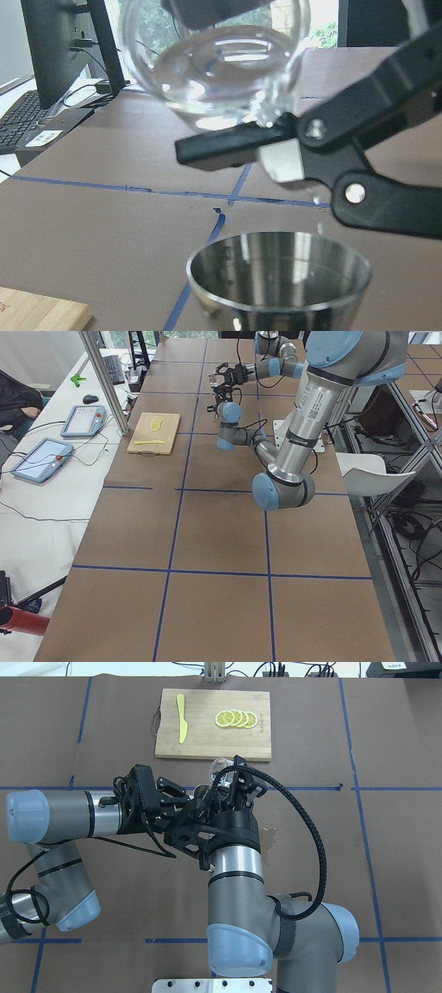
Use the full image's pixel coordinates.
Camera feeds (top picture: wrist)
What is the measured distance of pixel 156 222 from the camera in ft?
1.955

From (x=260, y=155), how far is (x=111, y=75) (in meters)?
1.057

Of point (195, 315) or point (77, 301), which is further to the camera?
point (77, 301)

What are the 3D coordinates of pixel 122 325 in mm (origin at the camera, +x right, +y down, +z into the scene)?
(-101, 165, 445)

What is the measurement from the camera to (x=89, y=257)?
546 millimetres

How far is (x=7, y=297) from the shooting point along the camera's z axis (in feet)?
1.554

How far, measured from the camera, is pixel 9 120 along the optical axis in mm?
1230

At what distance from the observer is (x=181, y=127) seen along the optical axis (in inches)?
34.15

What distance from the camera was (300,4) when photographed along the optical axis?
0.163 m

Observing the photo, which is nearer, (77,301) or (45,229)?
(77,301)

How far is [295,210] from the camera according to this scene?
58.7 cm

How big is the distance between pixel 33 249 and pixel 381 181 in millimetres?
530

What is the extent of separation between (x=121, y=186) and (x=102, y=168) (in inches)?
3.16

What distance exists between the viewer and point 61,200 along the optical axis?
2.205 ft

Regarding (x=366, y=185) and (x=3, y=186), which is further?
(x=3, y=186)

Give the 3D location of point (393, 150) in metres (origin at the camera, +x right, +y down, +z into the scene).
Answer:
(0.284, -0.025, 0.700)

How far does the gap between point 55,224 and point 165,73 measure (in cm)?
49.7
